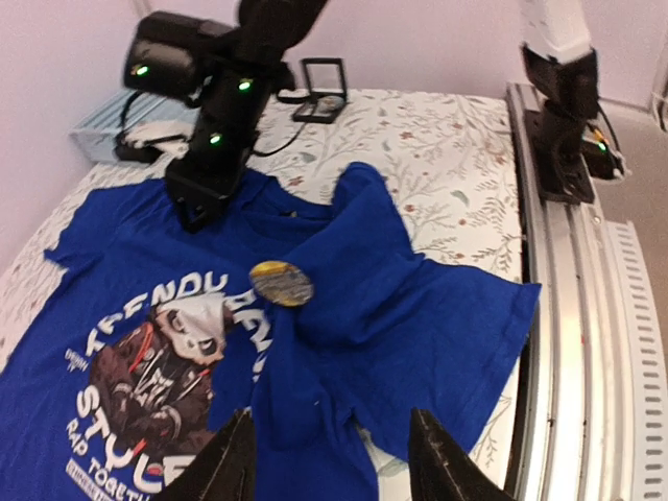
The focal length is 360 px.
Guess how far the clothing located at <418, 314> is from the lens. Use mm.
275 mm
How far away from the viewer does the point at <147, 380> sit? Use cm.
26.8 cm
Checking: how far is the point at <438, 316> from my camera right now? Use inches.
10.6 in
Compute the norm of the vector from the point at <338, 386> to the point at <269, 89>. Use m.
0.234 m
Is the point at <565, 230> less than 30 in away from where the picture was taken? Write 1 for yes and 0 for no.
1
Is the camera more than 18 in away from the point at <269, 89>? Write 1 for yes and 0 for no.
0
